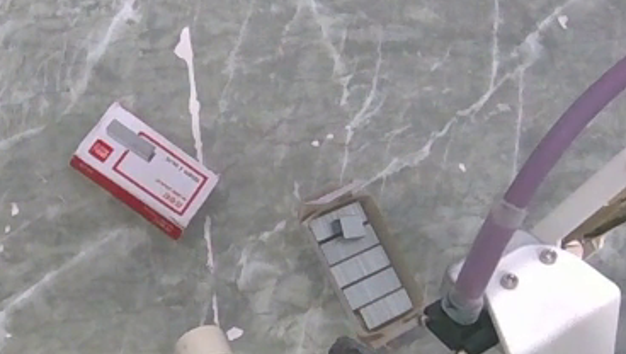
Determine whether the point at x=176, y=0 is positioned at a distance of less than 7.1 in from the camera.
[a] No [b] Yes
a
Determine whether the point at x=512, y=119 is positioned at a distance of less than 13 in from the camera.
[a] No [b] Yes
a
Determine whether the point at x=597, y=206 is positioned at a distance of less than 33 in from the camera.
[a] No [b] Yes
b
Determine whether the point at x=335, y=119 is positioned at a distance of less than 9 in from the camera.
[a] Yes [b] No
b
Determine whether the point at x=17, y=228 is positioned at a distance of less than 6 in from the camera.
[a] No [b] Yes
a
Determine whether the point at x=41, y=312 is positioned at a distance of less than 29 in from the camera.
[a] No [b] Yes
b
